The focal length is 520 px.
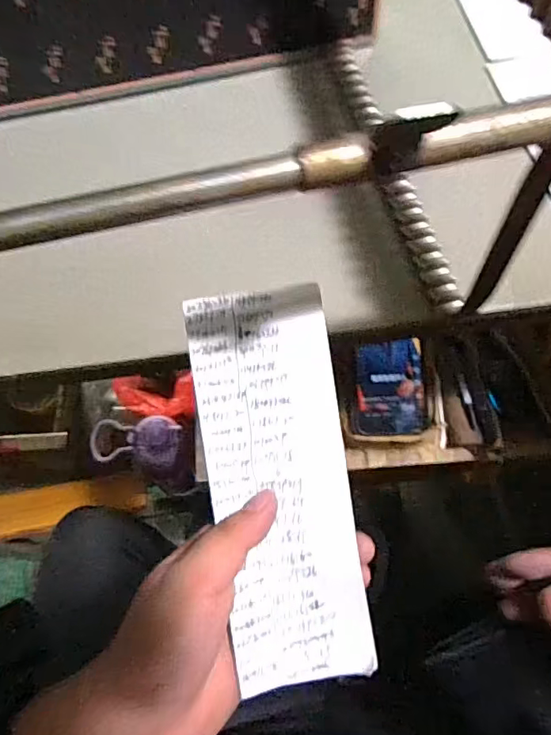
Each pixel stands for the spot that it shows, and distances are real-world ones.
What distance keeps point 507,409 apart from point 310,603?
38.0cm

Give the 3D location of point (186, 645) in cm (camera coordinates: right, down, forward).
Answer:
(-4.0, 12.6, 23.6)

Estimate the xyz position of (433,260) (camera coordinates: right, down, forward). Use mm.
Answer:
(109, -74, 361)

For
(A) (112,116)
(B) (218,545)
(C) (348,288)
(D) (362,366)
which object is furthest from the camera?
(D) (362,366)

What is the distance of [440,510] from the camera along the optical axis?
1.094 metres

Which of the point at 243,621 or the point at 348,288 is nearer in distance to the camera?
the point at 243,621

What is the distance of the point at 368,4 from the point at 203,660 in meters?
0.488

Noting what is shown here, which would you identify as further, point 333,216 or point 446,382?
point 446,382

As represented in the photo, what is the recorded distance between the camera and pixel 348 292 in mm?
360

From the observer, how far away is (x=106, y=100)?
1.457 feet

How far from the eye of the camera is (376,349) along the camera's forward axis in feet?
1.779

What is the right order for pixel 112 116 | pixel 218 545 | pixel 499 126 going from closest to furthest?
pixel 499 126, pixel 218 545, pixel 112 116

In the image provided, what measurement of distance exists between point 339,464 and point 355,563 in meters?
0.052

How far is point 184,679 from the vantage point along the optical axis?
0.235m

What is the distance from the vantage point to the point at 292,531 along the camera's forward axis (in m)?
0.282

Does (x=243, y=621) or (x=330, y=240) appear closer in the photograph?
(x=243, y=621)

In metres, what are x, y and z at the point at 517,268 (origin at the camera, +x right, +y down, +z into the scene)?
(0.165, -0.067, 0.355)

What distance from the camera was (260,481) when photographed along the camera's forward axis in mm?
283

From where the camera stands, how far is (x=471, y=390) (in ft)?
1.814

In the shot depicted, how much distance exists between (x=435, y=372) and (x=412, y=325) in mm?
243

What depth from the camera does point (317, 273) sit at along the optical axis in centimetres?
37.0

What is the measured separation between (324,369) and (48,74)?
1.136 feet

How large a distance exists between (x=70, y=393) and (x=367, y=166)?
27.02 inches
